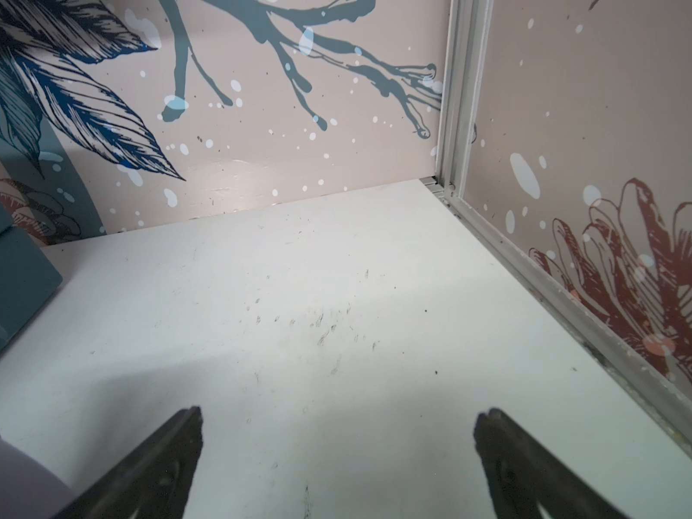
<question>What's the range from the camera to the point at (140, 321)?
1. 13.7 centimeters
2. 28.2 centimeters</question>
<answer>2. 28.2 centimeters</answer>
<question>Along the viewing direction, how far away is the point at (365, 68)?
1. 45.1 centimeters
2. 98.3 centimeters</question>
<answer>1. 45.1 centimeters</answer>
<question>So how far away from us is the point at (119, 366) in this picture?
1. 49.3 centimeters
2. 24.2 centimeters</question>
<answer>2. 24.2 centimeters</answer>
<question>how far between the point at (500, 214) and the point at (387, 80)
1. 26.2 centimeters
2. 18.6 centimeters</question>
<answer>1. 26.2 centimeters</answer>
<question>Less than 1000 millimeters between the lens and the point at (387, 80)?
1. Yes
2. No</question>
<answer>1. Yes</answer>
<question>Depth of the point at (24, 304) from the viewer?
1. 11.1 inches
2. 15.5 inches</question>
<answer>1. 11.1 inches</answer>
